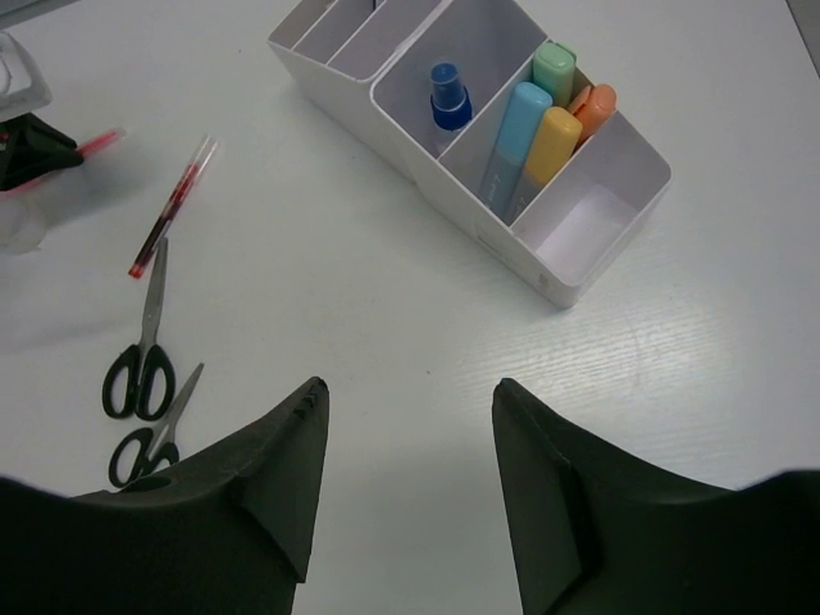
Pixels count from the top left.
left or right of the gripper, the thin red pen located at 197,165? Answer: Left
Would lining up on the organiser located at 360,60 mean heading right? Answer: No
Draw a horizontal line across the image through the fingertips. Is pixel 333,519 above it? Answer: No
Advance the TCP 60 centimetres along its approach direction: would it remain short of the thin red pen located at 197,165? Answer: No
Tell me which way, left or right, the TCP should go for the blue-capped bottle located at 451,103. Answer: Right
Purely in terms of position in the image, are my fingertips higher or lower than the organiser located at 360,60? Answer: Lower
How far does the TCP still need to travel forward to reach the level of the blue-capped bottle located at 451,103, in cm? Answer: 18.7 centimetres
